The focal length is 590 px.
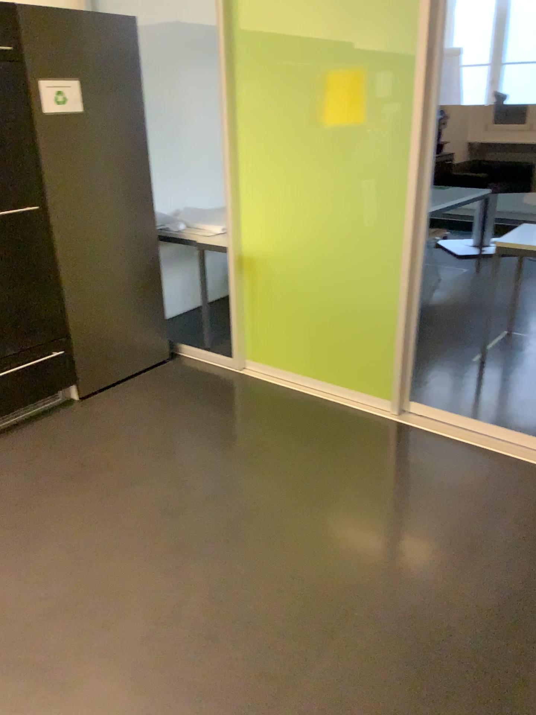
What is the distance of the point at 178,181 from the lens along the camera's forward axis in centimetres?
440

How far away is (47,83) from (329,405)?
2.04 meters

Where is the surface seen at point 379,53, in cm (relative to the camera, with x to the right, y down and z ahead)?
(47, -124, 247)

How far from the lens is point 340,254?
114 inches

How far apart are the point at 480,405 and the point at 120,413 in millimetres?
1870

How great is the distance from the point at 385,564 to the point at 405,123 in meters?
1.77

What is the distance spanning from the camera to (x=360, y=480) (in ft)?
8.18

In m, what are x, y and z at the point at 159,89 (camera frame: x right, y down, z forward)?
(-0.74, -1.79, 4.08)

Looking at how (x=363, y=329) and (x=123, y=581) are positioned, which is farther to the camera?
(x=363, y=329)

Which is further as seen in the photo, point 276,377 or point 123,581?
point 276,377

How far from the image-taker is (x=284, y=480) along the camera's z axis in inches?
98.7

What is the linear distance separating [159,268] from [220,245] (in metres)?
0.43

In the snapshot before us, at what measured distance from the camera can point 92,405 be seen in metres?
3.18

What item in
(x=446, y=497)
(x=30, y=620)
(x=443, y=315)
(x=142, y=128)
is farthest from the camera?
(x=443, y=315)

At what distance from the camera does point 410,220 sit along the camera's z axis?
2.63 metres

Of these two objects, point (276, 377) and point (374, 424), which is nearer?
point (374, 424)

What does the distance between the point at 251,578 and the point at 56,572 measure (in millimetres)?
667

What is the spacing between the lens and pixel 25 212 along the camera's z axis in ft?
9.00

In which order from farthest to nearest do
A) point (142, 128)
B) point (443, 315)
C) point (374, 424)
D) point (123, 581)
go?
point (443, 315)
point (142, 128)
point (374, 424)
point (123, 581)

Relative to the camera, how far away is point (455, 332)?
4012 millimetres

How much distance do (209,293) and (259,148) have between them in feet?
3.56

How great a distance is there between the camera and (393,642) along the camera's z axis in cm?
173

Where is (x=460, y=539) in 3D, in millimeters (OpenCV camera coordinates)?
(699, 683, 2135)
